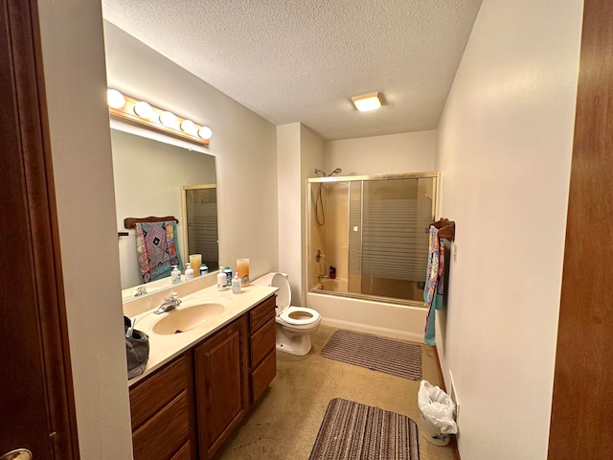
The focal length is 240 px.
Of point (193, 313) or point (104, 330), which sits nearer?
point (104, 330)

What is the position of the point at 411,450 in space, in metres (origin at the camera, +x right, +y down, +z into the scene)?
(0.65, 1.37, 1.49)

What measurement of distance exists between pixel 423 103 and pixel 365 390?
2.69 meters

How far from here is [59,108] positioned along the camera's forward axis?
59cm

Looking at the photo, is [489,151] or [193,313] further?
[193,313]

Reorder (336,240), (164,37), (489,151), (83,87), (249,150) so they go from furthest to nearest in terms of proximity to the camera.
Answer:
(336,240), (249,150), (164,37), (489,151), (83,87)

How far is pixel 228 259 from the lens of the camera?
2.27 metres

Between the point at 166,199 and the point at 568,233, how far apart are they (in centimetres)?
200

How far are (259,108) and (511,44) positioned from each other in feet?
7.01

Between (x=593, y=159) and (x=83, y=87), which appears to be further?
(x=83, y=87)

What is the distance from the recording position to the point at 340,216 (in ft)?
11.8

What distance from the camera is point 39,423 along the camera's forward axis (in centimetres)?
51

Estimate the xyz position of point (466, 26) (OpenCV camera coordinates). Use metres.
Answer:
(0.93, -1.18, 1.39)

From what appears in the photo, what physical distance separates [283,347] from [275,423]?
87cm

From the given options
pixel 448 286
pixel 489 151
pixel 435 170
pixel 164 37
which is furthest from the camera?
pixel 435 170

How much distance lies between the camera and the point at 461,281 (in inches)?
59.6

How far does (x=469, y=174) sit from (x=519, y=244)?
0.76 m

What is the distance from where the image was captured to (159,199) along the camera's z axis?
5.54ft

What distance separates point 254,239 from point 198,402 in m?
1.60

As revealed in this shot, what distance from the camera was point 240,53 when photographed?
1630mm

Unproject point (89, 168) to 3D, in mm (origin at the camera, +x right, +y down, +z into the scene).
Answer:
(-595, -169, 659)

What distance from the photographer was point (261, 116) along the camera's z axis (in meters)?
2.69

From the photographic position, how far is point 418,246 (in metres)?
2.97
